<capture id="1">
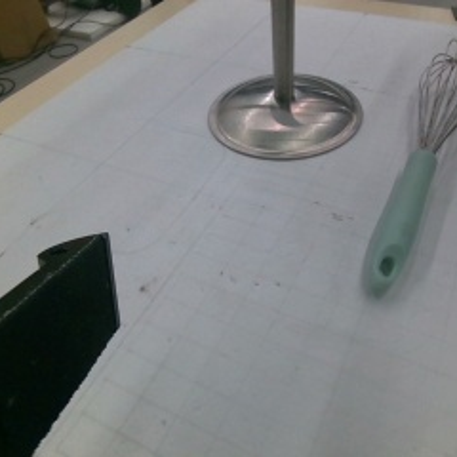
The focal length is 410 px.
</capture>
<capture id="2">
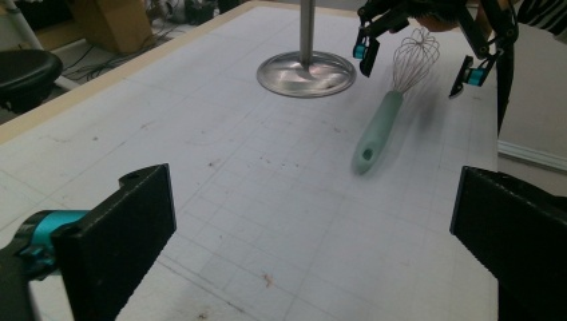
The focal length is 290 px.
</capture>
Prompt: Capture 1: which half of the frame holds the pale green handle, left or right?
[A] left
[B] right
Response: [B]

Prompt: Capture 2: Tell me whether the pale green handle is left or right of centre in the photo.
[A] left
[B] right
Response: [B]

